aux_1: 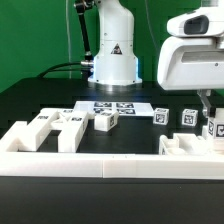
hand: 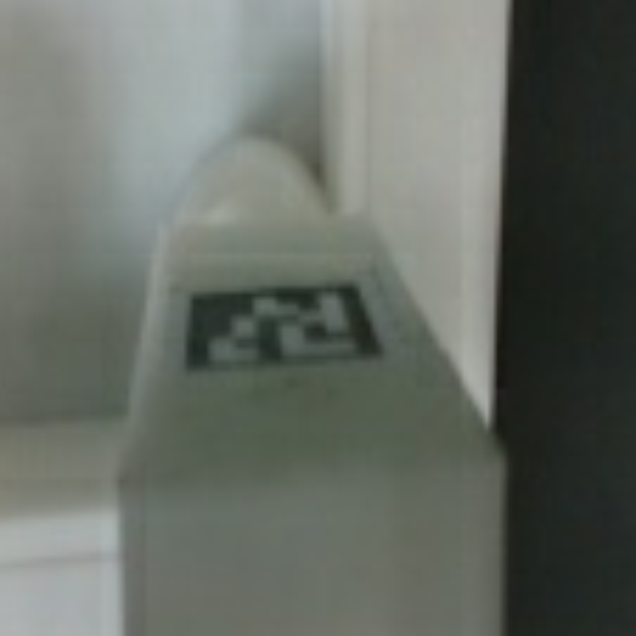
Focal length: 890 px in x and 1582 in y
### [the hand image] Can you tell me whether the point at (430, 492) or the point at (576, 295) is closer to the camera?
The point at (430, 492) is closer to the camera.

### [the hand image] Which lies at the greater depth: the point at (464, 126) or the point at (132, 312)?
Farther: the point at (132, 312)

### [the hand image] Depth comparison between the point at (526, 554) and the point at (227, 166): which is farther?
The point at (526, 554) is more distant.

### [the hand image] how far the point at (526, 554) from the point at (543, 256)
approx 4 cm

